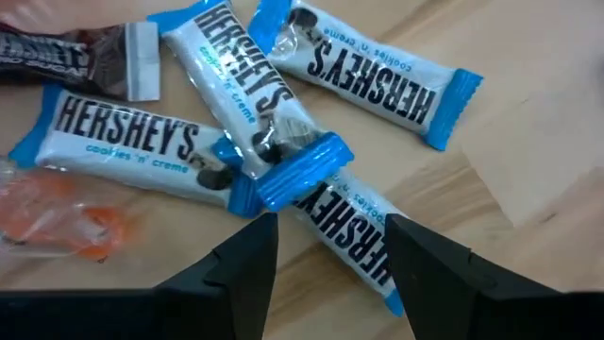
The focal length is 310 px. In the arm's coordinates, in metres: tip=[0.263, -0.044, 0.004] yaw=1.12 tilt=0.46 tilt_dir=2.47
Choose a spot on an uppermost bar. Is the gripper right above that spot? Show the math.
Uppermost bar: at (247, 94)
Going straight down, the gripper lands at: (332, 225)
Error right in the image ≈ -0.031 m
Error up in the image ≈ 0.046 m
Image right, in the arm's axes = (cos(yaw), sin(yaw)) = (cos(1.12), sin(1.12)) = (0.436, 0.900)
Image up, in the arm's axes = (-sin(yaw), cos(yaw)) = (-0.900, 0.436)
Move = error right × image right + error up × image up = -0.031 × (0.436, 0.900) + 0.046 × (-0.900, 0.436) = (-0.055, -0.008) m
New position = tip + move = (0.263, -0.044) + (-0.055, -0.008) = (0.208, -0.052) m
Distance to move = √((-0.055)² + (-0.008)²) = 0.056 m
Lined up (within 0.02 m)? 0.056 ≥ 0.02, so no
